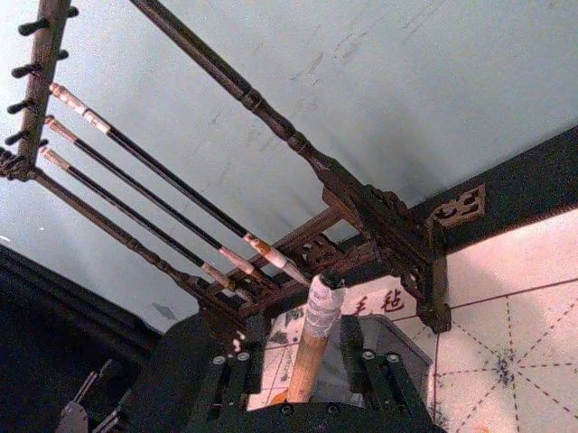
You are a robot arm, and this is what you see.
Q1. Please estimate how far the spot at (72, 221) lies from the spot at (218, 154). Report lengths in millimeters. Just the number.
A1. 421

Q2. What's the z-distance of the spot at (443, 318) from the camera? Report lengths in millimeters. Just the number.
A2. 247

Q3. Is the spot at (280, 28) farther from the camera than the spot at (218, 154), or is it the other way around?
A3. spot at (218, 154)

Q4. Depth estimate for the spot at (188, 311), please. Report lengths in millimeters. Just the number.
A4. 822

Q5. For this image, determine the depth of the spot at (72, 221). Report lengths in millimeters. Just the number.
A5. 678

